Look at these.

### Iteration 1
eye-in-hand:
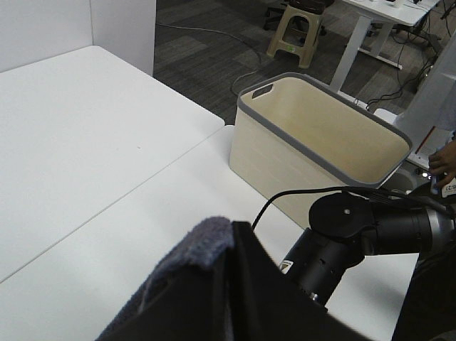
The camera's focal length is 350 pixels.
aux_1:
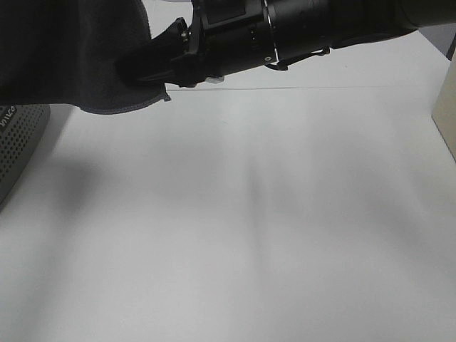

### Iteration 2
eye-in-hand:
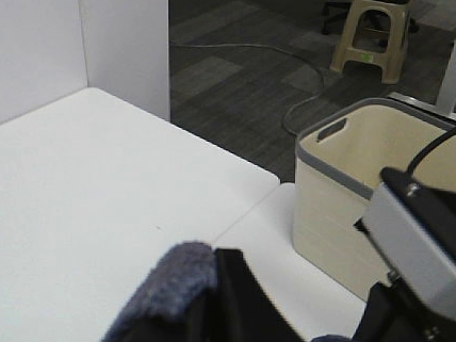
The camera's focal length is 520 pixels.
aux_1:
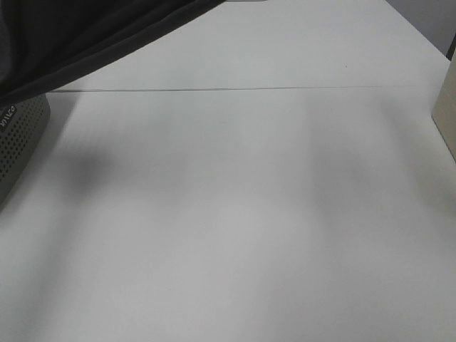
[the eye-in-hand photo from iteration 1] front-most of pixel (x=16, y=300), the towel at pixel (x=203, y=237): the towel at pixel (x=203, y=237)
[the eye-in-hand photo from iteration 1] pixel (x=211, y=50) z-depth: 307.1 cm
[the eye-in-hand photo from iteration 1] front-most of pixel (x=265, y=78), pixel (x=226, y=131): pixel (x=226, y=131)
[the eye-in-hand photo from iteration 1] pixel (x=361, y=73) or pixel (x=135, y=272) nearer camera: pixel (x=135, y=272)
